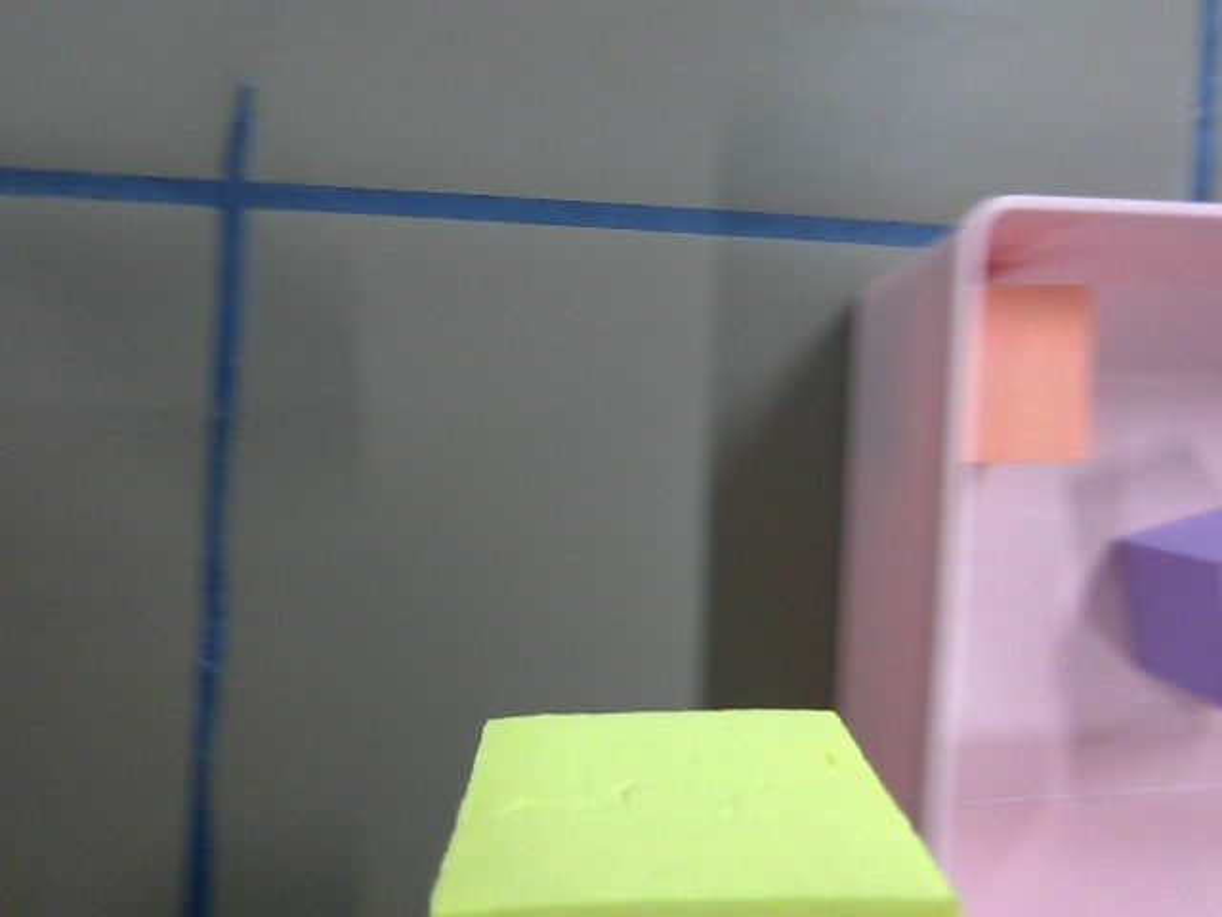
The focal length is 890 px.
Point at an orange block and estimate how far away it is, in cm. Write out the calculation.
Location: (1037, 329)
Edges: (1029, 461), (1036, 286)
Apparent size = sqrt((1036 - 1029)**2 + (461 - 286)**2) = 175 px
True size ~ 6.1 cm
Distance = focal length * true size / apparent size = 890 * 6.1 / 175 = 31.0 cm
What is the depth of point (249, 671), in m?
0.334
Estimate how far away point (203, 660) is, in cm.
33.2
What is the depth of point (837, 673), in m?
0.360
